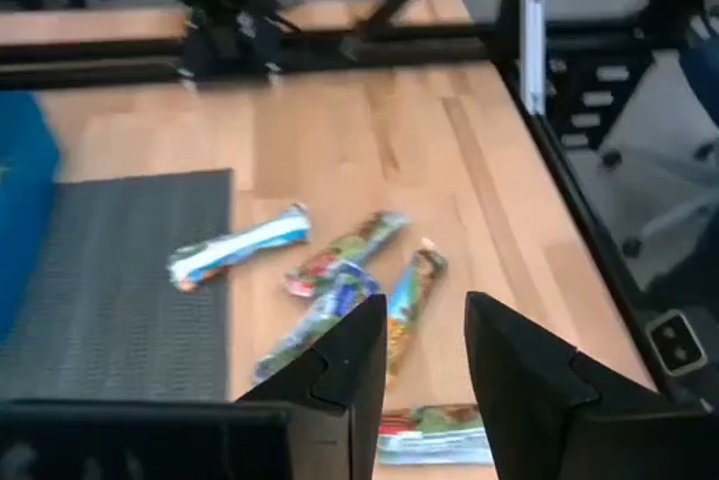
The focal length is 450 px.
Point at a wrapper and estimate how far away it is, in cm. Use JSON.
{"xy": [197, 260], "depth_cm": 40.2}
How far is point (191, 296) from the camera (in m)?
0.404
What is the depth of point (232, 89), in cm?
57.0
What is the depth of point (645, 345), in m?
0.387
